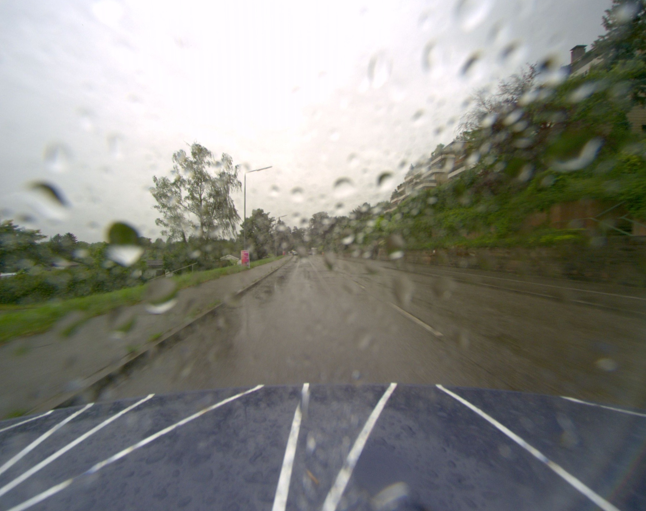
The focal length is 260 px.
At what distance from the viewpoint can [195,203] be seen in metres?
26.2

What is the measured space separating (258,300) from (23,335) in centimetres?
566

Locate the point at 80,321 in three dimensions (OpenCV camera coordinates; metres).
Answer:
(-5.42, 1.46, 5.41)

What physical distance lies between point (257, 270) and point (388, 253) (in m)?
15.9

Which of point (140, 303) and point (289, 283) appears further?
point (289, 283)

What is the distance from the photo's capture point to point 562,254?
1034 cm

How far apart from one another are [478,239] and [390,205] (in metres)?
50.9

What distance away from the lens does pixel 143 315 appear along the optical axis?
6285mm

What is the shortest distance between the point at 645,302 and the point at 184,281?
14.7 m

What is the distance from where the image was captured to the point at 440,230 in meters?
20.7

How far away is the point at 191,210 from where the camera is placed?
89.1 ft

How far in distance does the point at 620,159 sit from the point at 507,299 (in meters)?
14.9

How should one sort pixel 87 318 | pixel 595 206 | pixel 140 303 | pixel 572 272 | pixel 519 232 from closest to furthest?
pixel 87 318 → pixel 140 303 → pixel 572 272 → pixel 595 206 → pixel 519 232

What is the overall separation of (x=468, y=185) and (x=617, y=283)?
10999mm

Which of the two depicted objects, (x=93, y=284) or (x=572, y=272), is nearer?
(x=572, y=272)

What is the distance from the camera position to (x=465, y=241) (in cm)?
1661

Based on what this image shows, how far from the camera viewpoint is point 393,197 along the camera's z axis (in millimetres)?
67960

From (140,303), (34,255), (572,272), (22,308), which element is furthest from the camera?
(34,255)

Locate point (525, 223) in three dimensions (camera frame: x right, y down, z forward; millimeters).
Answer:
(9744, -1570, 13219)

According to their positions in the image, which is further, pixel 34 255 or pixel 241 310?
pixel 34 255

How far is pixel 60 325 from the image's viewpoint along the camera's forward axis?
4.94 meters

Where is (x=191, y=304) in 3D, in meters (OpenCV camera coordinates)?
(-4.04, 1.51, 7.65)

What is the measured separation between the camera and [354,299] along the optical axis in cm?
877
